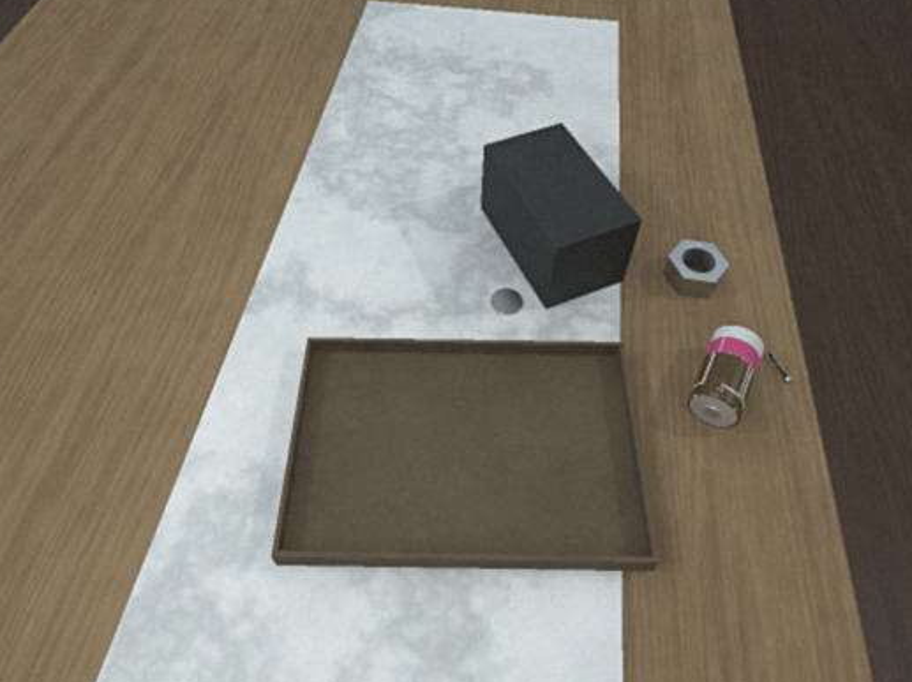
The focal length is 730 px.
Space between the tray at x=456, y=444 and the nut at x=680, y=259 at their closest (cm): 7.5
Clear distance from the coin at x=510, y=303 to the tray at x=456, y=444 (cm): 3.2
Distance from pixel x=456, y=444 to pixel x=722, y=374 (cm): 17.6
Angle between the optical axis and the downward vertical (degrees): 34
